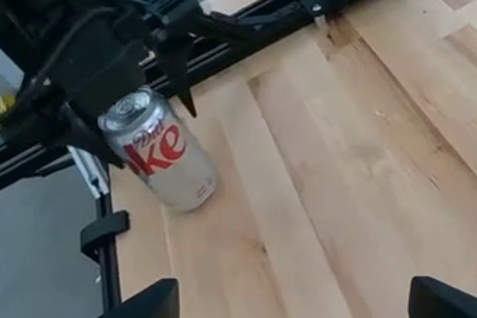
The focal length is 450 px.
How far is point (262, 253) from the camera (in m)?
0.403
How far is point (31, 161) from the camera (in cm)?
60.4
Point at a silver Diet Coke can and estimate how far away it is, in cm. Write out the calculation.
Pixel: (151, 138)
Opposite edges: (135, 173), (187, 129)
Apparent span = sqrt((187 - 135)^2 + (173 - 129)^2) = 68 px
Physical span: about 6.2 cm
Distance from the camera = focal length * physical span / apparent span = 450 * 6.2 / 68 = 41.0 cm
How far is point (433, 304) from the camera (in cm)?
9.4
